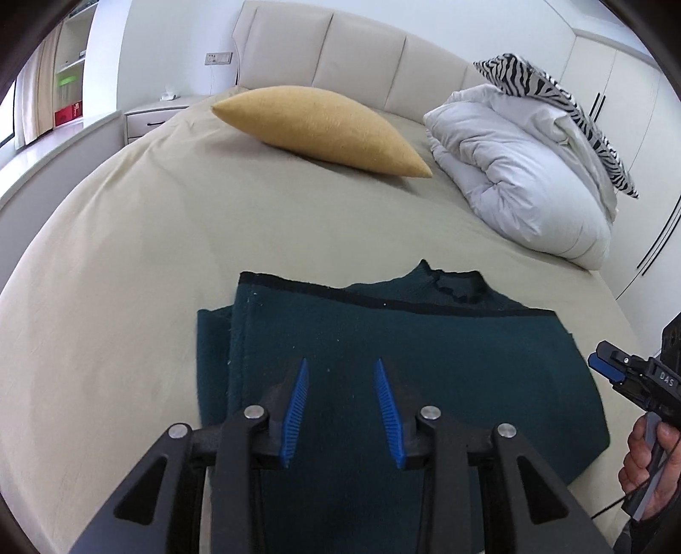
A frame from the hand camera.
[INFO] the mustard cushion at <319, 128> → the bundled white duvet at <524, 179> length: 0.38 metres.
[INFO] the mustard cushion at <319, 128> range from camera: 0.36 metres.
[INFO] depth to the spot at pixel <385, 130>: 0.39 metres.
